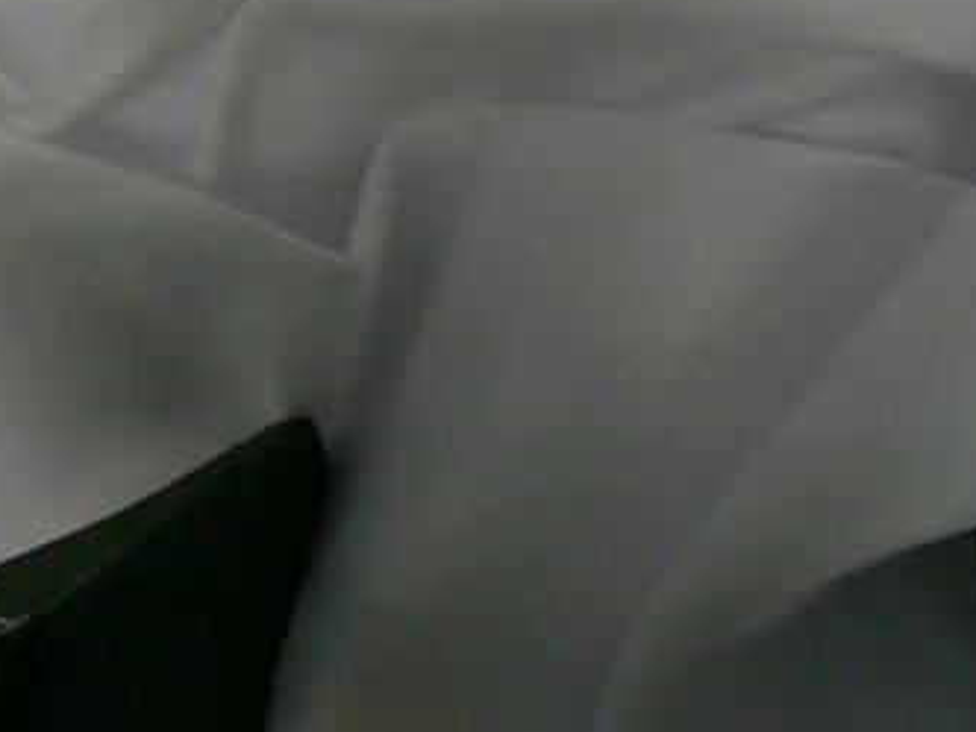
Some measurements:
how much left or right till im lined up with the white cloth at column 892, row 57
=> 1.1 in to the right.
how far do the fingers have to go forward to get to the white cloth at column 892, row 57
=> Around 0.7 in forward.
